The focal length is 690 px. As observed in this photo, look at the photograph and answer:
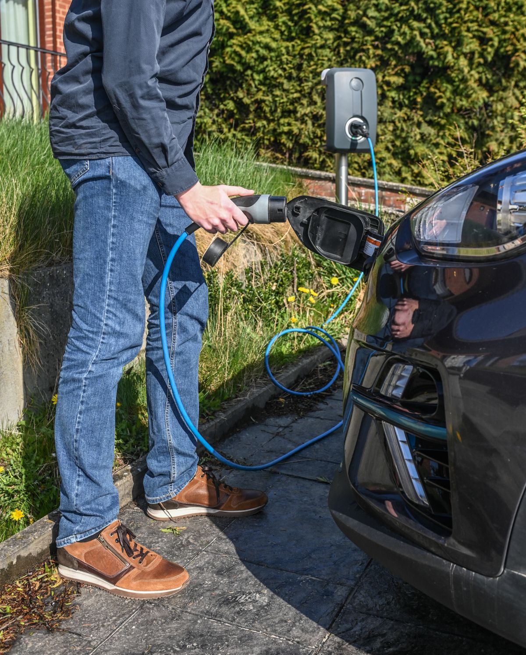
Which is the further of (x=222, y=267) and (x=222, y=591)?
(x=222, y=267)

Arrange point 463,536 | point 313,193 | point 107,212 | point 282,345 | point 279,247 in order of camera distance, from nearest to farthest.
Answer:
point 463,536, point 107,212, point 282,345, point 279,247, point 313,193

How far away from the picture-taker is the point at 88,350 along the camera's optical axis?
80.7 inches

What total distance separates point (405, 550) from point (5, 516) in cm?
155

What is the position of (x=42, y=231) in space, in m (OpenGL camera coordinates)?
(-1.03, 0.45, -3.20)

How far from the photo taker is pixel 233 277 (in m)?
4.38

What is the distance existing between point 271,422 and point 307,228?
151cm

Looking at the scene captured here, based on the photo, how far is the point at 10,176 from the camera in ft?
11.2

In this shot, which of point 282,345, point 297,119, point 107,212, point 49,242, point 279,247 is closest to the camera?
point 107,212

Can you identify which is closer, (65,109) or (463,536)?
(463,536)

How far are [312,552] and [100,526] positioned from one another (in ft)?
2.33

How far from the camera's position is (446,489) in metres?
1.45

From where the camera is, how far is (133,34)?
1794 millimetres

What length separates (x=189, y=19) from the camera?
6.67 ft

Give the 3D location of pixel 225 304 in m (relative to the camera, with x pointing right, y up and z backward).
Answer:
(-0.22, 0.14, -4.07)

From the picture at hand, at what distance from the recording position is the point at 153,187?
6.79 feet

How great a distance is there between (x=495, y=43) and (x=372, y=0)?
139 centimetres

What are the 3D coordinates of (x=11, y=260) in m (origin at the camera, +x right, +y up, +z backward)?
(-1.09, 0.29, -2.97)

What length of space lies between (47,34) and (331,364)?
617cm

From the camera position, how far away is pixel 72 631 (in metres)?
1.93

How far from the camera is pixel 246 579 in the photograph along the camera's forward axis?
2.17 m

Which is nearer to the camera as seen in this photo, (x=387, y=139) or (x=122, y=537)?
(x=122, y=537)

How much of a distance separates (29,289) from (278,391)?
1.44 m
